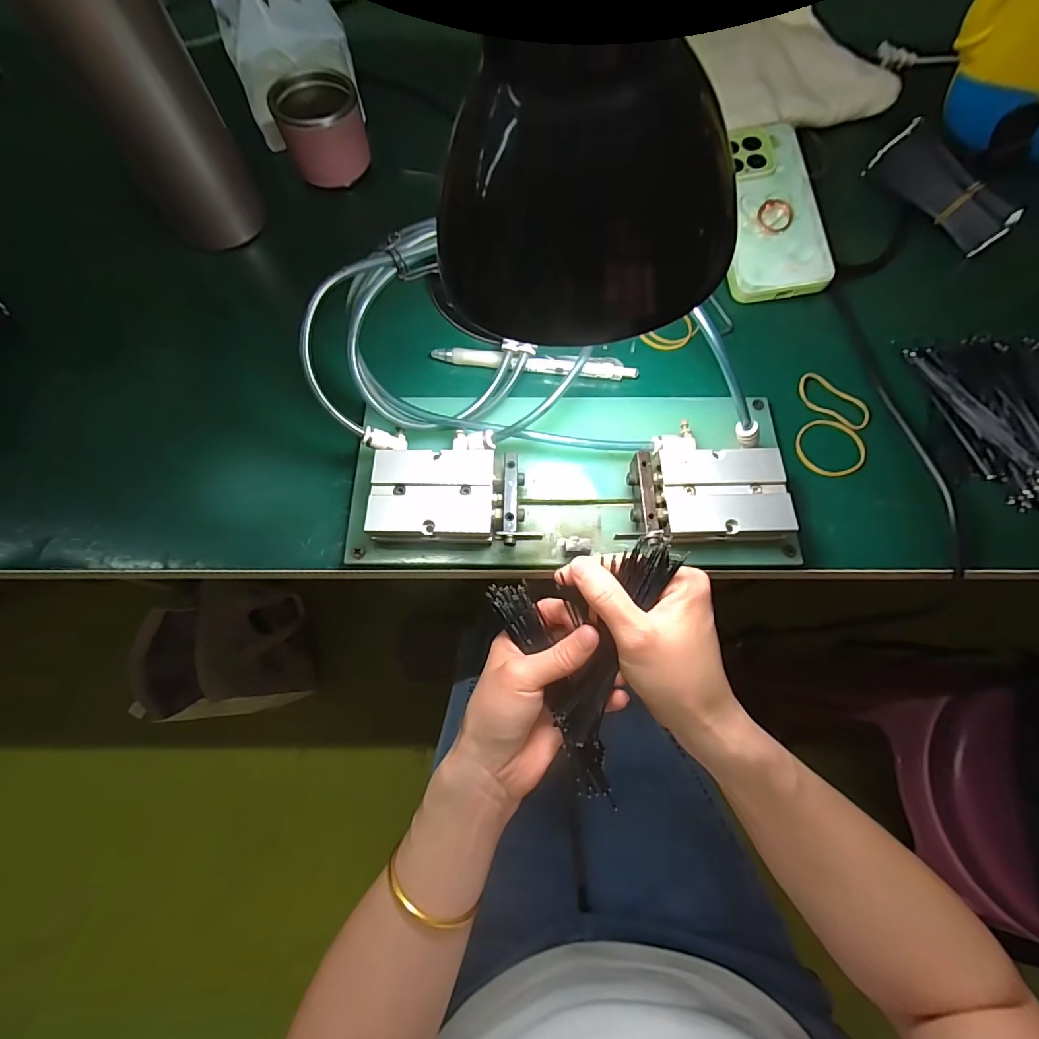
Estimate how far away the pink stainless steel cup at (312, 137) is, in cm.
37.9
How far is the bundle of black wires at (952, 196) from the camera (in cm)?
38.1
